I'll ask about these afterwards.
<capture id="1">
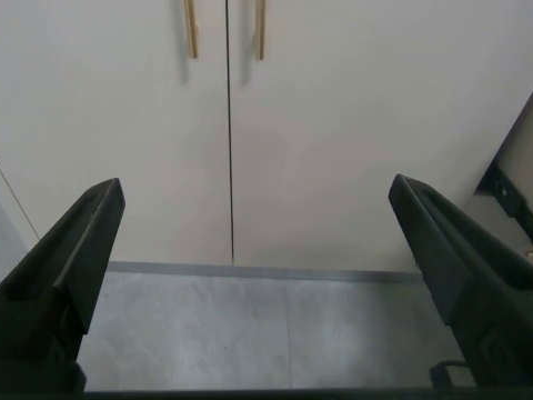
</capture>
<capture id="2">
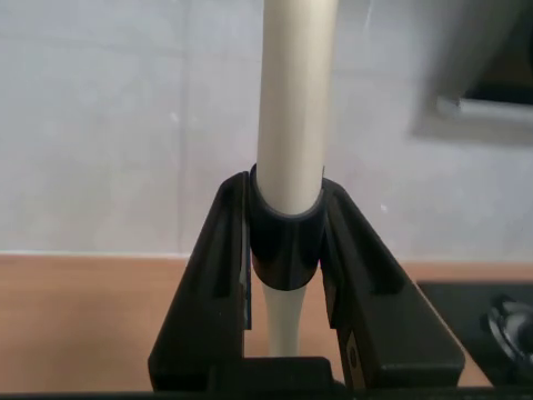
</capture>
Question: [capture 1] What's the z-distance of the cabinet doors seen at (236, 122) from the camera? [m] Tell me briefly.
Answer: Somewhere near 0.533 metres.

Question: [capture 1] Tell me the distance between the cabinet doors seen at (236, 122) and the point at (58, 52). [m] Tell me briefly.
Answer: Straight line: 0.258 metres.

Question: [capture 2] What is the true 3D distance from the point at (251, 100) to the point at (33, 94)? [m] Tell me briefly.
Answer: Looks like 0.353 metres.

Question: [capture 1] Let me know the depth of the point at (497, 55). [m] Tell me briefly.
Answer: It's 0.475 metres away.

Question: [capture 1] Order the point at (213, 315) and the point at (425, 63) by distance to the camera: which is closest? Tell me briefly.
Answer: The point at (425, 63) sits closer.

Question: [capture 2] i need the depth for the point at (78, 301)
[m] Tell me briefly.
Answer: The camera is 0.583 metres from the point at (78, 301).

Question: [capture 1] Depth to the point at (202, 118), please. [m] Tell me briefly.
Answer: Depth: 0.528 metres.

